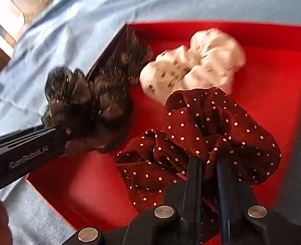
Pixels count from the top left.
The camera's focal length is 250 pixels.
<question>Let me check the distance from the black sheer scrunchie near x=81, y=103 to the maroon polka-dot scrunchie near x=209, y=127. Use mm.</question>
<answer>130 mm</answer>
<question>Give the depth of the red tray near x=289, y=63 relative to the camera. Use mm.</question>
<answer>194 mm</answer>
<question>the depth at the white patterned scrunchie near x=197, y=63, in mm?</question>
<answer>215 mm</answer>
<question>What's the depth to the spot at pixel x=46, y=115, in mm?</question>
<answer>212 mm</answer>
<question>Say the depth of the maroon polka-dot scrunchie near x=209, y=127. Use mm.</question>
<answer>129 mm</answer>
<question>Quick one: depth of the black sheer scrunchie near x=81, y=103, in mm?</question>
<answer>216 mm</answer>
